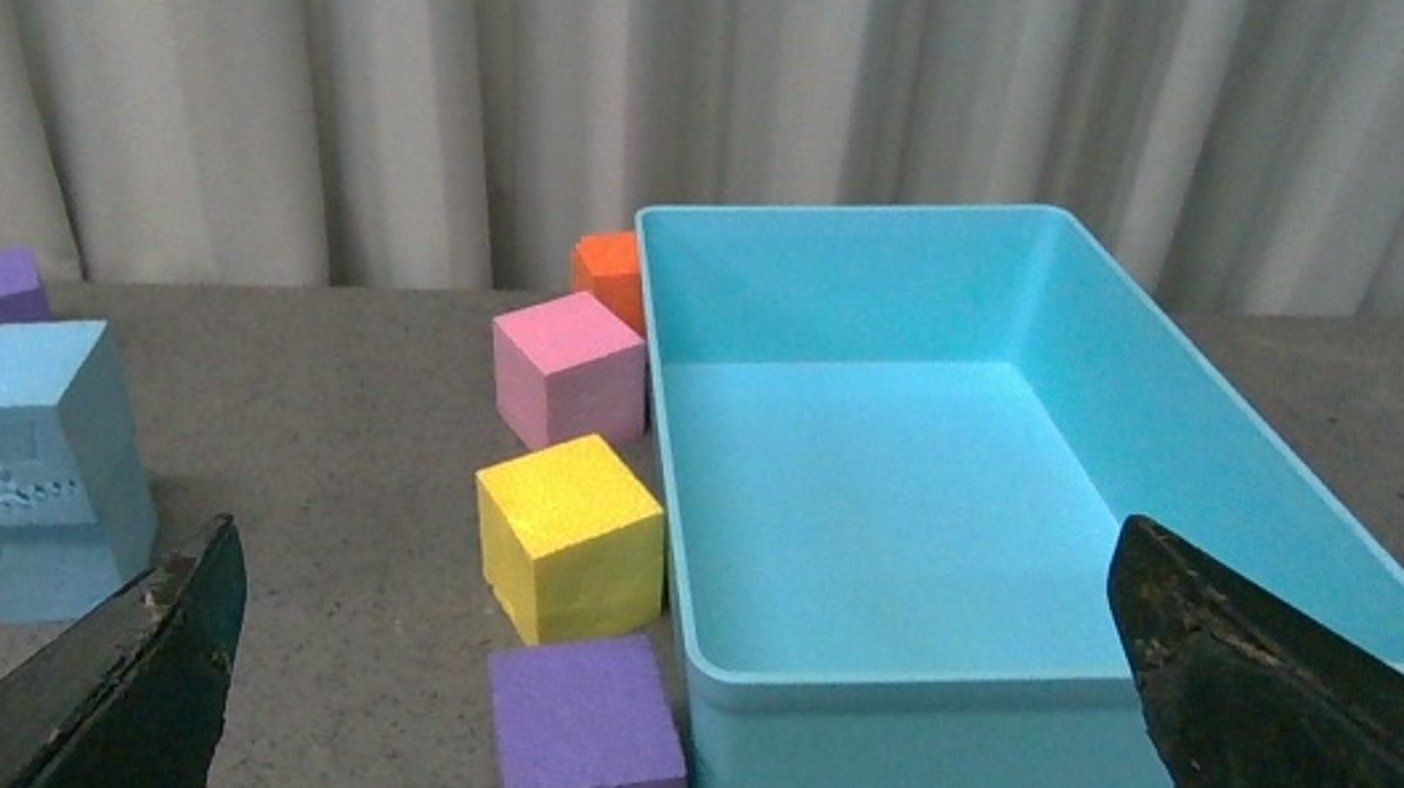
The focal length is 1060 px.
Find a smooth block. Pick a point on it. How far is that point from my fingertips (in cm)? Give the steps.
Where the fingertips would meet: at (652, 544), depth ≈ 10.0 cm
Smooth block: at (587, 744), depth ≈ 34.1 cm
Forward = object depth - fingertip depth = 34.1 - 10.0 = 24.1 cm
Right of the fingertips ≈ -0.2 cm
Down from the fingertips ≈ 11.9 cm
Total distance = √(forward² + right² + down²) = √(24.1² + (-0.2)² + 11.9²) = 26.9 cm
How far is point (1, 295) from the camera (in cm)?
58.1
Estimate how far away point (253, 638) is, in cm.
45.4
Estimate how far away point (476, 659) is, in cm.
44.2
